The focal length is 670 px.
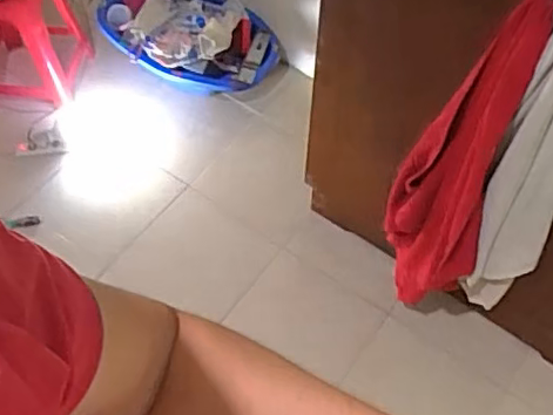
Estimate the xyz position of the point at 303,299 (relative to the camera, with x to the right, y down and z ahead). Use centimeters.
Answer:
(8.7, 29.5, 213.4)

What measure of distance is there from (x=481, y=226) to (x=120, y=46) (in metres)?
1.734

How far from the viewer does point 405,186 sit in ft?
5.069

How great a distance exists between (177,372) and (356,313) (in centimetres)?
169.9

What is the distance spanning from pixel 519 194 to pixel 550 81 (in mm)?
268

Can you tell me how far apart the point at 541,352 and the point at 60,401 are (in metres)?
1.855

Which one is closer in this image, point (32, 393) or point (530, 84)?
point (32, 393)

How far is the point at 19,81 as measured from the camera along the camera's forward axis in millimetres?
2734

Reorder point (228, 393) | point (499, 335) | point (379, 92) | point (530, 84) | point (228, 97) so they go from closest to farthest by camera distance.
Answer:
point (228, 393)
point (530, 84)
point (379, 92)
point (499, 335)
point (228, 97)

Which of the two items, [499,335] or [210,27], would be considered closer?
[499,335]

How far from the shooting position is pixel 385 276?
2.071m

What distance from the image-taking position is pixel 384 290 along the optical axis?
206.7 cm

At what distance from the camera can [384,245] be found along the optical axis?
83.67 inches

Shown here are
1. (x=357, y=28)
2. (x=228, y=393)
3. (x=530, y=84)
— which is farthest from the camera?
(x=357, y=28)

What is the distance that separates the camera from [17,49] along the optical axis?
105.81 inches

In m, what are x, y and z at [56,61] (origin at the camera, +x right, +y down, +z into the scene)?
(-0.887, -0.590, 2.733)

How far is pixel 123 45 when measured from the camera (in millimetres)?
2621

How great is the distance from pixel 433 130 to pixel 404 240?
341 millimetres

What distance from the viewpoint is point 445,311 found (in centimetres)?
198.2

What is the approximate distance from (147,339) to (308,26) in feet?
7.126

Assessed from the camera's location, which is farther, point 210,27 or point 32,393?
point 210,27

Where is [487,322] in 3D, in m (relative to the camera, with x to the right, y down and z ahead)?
(0.625, 0.342, 1.971)

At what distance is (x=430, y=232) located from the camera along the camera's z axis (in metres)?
1.481
